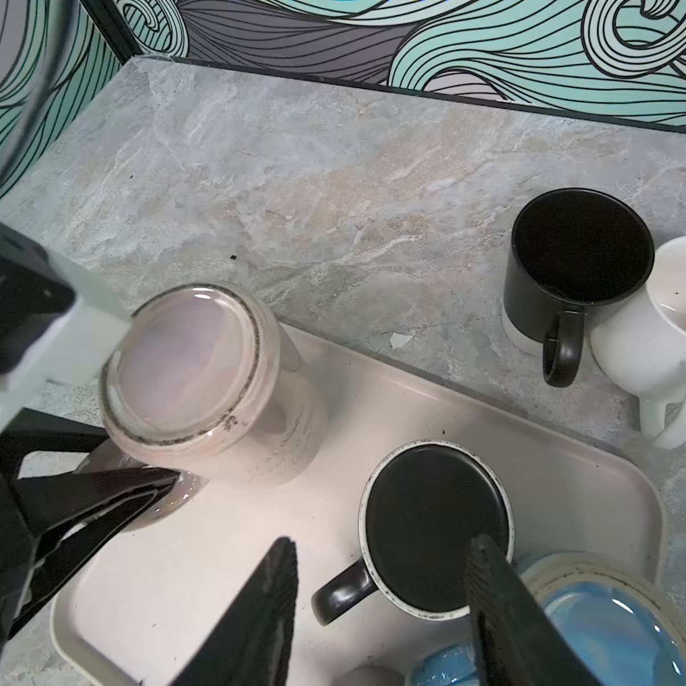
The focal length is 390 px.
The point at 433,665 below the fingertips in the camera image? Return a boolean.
True.
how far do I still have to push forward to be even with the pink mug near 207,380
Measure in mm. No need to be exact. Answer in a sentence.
Along the tool axis, the pink mug near 207,380 sits beyond the tool tip by 83 millimetres.
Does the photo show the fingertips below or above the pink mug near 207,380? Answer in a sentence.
The fingertips appear below the pink mug near 207,380 in the photo.
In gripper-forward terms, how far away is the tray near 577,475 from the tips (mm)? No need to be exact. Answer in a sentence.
Along where the gripper points, the separation between its tips and the tray near 577,475 is 158 millimetres.
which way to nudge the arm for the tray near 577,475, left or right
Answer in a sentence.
Relative to the end effector, the tray near 577,475 falls on the right.
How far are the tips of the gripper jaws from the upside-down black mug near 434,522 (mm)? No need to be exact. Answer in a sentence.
From the end effector fingertips to the upside-down black mug near 434,522 it is 119 millimetres.
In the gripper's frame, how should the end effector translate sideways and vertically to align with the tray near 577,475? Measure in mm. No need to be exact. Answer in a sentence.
To line the gripper up with the tray near 577,475 in its own frame, it should move 151 millimetres to the right and 129 millimetres down.
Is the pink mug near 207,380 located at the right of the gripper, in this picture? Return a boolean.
false
